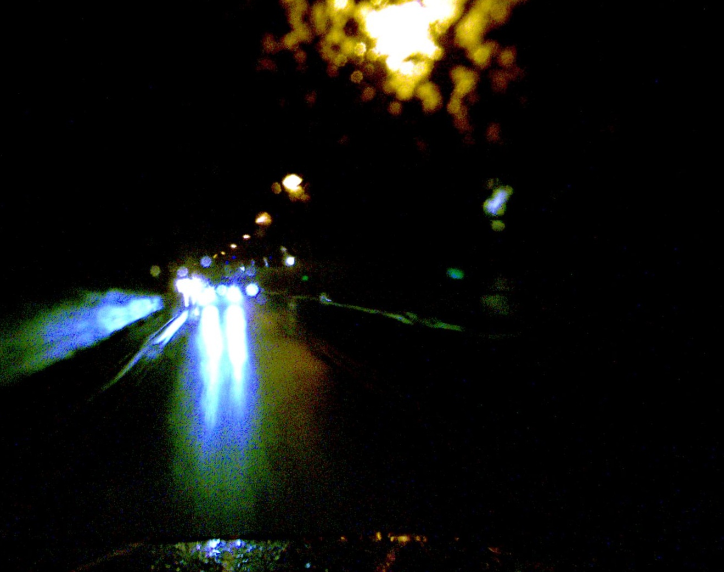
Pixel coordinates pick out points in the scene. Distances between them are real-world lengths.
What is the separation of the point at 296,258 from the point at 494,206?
31.6 metres

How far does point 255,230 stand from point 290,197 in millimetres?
15609

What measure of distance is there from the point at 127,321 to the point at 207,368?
6.24 metres

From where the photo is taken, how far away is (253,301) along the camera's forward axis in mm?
31795

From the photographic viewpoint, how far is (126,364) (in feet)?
28.2

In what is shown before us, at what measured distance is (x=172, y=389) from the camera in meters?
7.19

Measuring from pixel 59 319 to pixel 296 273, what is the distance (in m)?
36.5

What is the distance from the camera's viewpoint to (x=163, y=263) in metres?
24.7

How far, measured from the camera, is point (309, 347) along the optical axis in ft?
37.9

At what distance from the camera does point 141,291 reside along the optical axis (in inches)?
680

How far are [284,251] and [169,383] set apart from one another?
136 feet

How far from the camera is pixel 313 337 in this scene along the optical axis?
13.2m

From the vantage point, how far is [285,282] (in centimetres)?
4964

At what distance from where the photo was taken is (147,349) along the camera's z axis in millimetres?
10369

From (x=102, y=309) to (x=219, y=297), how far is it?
16.8 m

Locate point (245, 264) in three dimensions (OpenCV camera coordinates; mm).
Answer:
(-17478, -3243, 75088)

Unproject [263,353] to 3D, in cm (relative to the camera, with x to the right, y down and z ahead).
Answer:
(-209, 147, 1082)

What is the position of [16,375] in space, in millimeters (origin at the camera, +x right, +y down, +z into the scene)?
(-4745, 1269, 6099)
